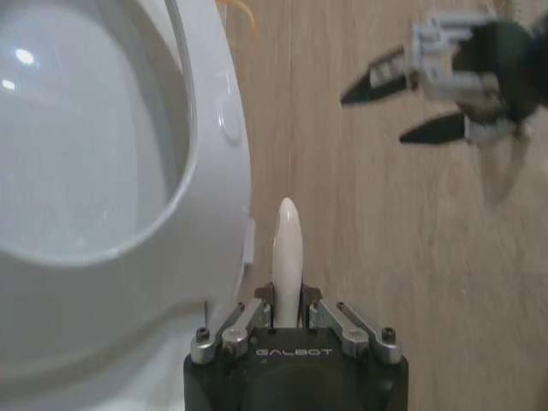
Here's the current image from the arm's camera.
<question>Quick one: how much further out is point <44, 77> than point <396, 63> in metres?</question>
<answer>About 0.083 m.</answer>
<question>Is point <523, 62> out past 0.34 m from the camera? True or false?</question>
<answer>false</answer>
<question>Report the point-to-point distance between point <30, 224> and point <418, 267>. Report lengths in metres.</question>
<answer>Straight line: 0.536 m.</answer>
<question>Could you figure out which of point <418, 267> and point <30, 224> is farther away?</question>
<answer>That would be point <418, 267>.</answer>
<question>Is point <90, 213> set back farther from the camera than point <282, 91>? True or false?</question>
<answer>false</answer>
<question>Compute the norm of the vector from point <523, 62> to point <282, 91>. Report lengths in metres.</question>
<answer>They're about 0.598 m apart.</answer>
